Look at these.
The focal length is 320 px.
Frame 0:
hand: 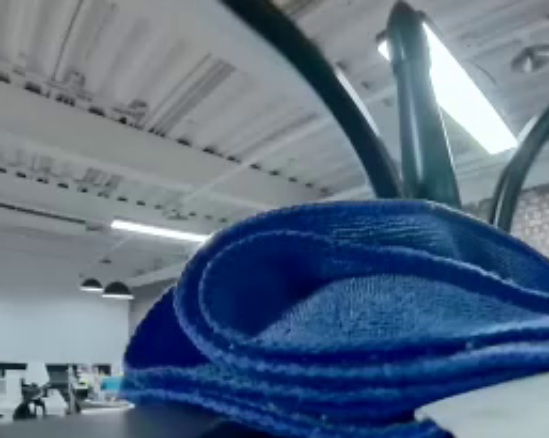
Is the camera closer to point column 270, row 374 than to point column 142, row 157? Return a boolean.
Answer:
true
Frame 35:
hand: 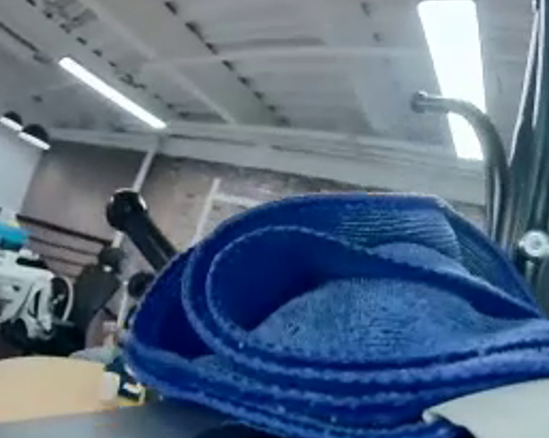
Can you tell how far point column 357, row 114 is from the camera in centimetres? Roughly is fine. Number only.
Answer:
267
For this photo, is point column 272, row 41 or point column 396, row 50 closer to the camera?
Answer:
point column 396, row 50
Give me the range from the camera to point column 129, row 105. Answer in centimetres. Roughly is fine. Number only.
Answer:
285
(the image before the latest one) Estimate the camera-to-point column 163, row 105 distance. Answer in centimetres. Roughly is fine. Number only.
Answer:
219
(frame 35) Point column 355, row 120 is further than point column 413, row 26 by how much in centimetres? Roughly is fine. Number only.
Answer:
133
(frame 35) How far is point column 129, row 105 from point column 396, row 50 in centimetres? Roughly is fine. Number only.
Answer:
240
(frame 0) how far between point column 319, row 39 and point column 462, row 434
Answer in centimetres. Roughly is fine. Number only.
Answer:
175
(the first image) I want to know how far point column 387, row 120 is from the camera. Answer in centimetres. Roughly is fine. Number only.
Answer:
192
